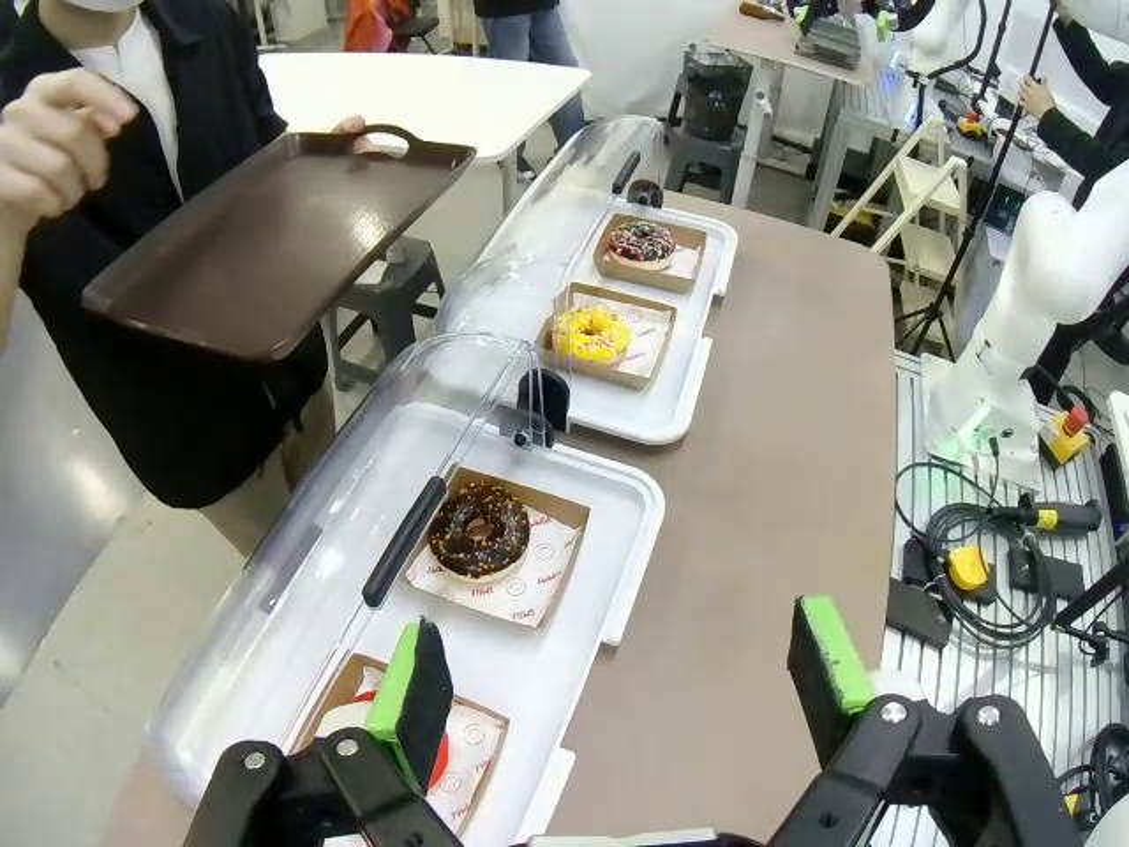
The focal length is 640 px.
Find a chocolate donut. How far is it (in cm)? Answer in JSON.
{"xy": [480, 528], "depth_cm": 57.2}
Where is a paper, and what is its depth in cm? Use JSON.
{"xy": [519, 599], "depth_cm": 55.4}
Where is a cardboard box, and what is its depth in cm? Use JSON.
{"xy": [692, 239], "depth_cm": 88.6}
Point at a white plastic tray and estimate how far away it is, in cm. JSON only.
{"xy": [523, 671], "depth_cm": 51.2}
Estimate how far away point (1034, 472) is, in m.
0.825
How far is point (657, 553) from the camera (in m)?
0.594
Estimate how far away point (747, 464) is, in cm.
66.4
